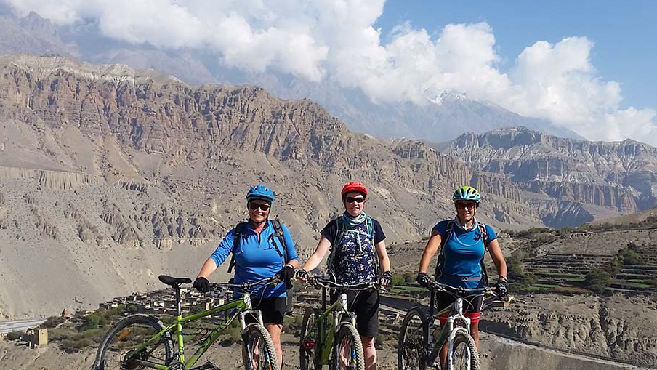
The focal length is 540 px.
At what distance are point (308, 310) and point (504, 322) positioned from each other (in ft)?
154

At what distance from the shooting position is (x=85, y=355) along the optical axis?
38.8 metres

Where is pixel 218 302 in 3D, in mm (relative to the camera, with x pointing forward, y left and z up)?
(10051, 2043, -2207)

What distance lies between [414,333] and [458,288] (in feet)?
5.49

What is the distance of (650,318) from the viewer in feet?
147

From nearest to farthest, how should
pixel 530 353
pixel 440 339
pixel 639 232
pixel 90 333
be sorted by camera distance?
pixel 440 339 < pixel 530 353 < pixel 90 333 < pixel 639 232

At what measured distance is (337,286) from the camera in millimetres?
6386

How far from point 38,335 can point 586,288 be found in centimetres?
5292

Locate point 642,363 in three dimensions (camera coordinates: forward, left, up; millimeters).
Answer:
(40385, -24431, -13904)

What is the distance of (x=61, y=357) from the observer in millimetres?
39412

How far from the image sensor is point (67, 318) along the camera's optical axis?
226 feet

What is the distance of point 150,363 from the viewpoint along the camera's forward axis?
6975 millimetres

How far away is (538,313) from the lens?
49.9 metres

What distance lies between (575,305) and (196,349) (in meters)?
51.9

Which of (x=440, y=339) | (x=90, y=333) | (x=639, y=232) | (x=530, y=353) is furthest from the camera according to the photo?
(x=639, y=232)

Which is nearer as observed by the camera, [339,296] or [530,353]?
[339,296]

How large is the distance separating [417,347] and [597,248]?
7350cm

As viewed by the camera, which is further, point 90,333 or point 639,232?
point 639,232

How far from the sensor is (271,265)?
22.2 feet

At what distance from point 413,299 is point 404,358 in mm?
51475

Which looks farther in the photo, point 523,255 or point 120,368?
point 523,255

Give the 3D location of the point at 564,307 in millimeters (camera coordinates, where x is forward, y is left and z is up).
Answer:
(50826, -22888, -11964)

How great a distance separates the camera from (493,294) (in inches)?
255
